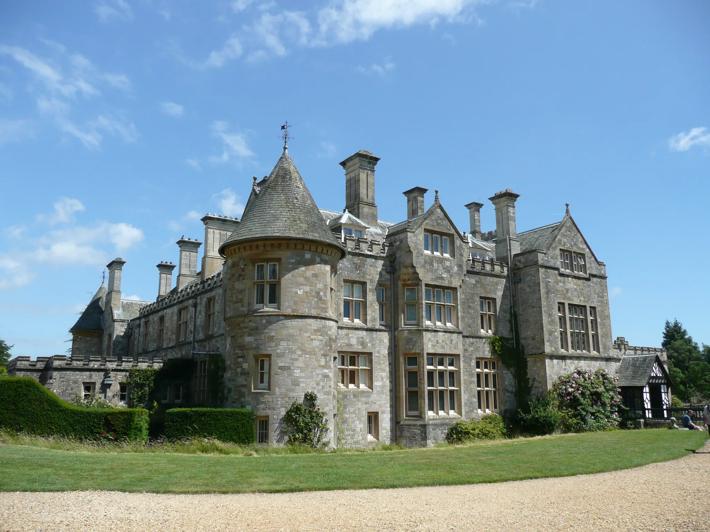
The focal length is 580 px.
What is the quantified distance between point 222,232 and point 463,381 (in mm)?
14201

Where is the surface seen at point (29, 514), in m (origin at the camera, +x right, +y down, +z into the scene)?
(-4.90, 3.74, 8.75)

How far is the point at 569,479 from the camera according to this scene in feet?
42.6

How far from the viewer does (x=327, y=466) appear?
46.7ft

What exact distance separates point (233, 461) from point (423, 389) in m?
10.2

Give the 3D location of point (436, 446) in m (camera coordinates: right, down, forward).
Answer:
(3.21, 7.09, 22.84)

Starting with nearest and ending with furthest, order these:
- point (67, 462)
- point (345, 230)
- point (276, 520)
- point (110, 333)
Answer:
1. point (276, 520)
2. point (67, 462)
3. point (345, 230)
4. point (110, 333)

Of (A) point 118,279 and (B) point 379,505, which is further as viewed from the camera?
(A) point 118,279

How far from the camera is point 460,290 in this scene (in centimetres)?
2591

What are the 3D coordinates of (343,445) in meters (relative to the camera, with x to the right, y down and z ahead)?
(-0.42, 6.63, 21.48)

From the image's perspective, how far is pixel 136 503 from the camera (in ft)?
31.7

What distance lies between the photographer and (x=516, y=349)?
27.6 m

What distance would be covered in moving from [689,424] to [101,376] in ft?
82.1

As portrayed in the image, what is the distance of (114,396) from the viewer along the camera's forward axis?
24797 mm

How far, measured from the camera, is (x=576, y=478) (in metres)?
13.0

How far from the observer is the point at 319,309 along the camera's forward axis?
20.6 m

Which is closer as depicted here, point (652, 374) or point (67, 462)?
point (67, 462)

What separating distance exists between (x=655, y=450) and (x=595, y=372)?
10736 mm

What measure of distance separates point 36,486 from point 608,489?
11.0 meters

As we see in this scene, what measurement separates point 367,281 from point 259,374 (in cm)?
615

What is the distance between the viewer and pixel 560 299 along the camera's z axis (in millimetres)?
28047

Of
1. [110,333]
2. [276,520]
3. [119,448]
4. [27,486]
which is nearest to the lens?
[276,520]
